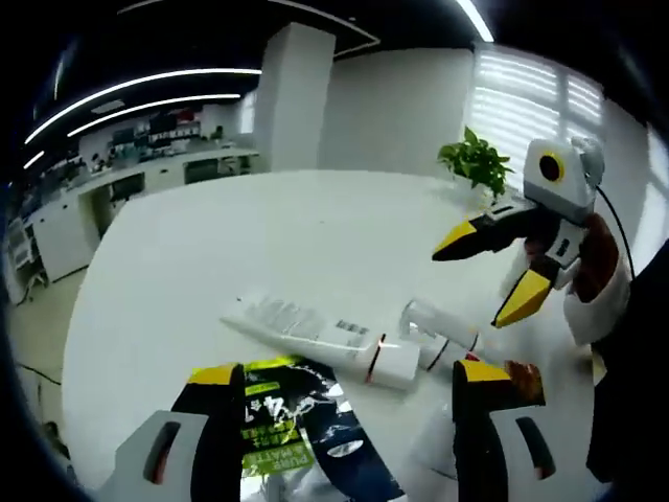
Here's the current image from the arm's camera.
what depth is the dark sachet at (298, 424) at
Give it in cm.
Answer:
Estimated at 12.4 cm.
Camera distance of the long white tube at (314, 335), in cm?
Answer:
Depth: 17.3 cm.
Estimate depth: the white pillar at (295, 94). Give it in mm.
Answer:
Its depth is about 1976 mm.
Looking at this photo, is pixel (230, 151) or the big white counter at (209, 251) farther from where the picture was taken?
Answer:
Probably pixel (230, 151).
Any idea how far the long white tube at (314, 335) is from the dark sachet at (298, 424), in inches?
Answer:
The distance is about 2.9 in.
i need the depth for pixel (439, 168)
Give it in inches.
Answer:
It's 88.2 in away.
